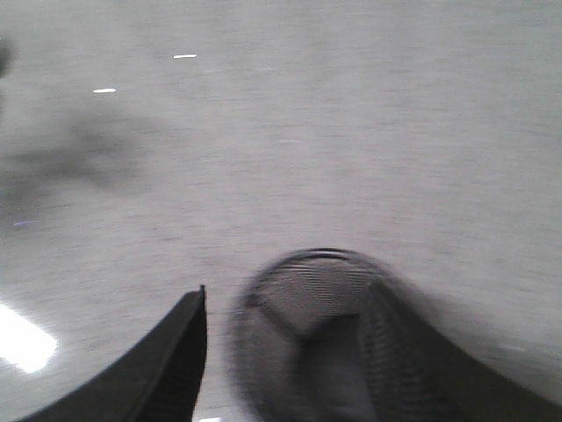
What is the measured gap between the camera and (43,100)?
0.493 meters

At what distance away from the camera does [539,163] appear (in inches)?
12.03

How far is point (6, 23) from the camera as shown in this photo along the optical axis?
61.4cm

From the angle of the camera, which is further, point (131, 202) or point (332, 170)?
point (131, 202)

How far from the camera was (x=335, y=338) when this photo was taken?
10.34 inches

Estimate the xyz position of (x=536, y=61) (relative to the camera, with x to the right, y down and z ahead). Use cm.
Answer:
(20.6, -11.4, 35.3)

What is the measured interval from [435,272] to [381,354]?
0.661 feet

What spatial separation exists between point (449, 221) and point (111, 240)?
10.53 inches

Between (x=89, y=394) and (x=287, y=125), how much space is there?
332 mm

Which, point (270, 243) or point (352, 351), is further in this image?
point (270, 243)

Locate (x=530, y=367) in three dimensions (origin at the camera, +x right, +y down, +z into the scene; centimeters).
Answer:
(13.7, 9.2, 24.1)

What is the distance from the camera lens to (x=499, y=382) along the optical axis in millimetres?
69

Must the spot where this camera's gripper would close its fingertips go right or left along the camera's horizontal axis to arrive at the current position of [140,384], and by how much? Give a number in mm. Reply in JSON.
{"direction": "left", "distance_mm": 24}

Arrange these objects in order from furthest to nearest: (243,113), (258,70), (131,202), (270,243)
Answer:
(258,70), (243,113), (131,202), (270,243)

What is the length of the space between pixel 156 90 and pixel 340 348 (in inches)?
12.95

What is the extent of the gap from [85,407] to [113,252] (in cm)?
31.1

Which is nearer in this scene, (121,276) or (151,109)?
(121,276)

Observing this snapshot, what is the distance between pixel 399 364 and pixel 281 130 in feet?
1.029

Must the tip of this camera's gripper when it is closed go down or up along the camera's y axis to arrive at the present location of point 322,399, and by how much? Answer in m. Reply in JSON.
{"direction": "down", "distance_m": 0.080}

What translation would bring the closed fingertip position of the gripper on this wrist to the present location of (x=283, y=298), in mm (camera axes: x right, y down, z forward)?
(-1, 16, 97)

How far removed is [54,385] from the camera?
308 mm

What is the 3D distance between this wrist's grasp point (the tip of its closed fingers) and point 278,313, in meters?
0.104

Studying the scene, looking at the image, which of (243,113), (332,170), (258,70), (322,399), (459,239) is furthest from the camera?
(258,70)

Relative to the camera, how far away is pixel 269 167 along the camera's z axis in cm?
36.3

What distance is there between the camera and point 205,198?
363mm

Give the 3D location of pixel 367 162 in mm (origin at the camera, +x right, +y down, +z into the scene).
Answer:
(66, -32, 342)

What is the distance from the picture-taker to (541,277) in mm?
265
